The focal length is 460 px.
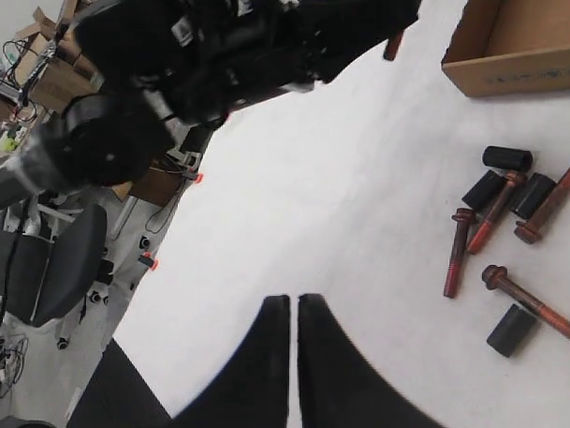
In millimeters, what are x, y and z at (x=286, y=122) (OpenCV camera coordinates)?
(3, -134, 670)

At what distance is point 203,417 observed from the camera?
7.0 cm

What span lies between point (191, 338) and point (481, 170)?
0.420 meters

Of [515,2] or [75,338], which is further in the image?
[75,338]

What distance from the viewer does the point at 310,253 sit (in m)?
0.512

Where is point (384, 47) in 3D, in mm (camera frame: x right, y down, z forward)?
(125, -210, 573)

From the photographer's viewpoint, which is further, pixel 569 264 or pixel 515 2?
pixel 515 2

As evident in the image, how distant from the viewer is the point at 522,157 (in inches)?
14.13

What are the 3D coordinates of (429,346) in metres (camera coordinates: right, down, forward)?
(0.113, 0.103, 0.368)

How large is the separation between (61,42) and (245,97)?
237.0 centimetres

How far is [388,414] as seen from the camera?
0.230 ft

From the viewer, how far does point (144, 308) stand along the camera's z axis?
75.3cm

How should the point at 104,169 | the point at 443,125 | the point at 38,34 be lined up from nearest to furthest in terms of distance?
1. the point at 104,169
2. the point at 443,125
3. the point at 38,34

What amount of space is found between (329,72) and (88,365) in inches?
104.91

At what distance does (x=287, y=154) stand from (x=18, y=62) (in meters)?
2.616

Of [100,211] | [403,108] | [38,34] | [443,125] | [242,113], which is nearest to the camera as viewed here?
[443,125]

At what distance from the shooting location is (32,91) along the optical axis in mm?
2144

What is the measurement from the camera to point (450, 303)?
36.9 cm

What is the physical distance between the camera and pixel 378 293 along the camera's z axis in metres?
0.423

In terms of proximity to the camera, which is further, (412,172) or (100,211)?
(100,211)

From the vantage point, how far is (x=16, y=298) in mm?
2037

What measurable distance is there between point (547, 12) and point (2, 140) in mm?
3332

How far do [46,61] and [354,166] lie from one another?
6.866 ft
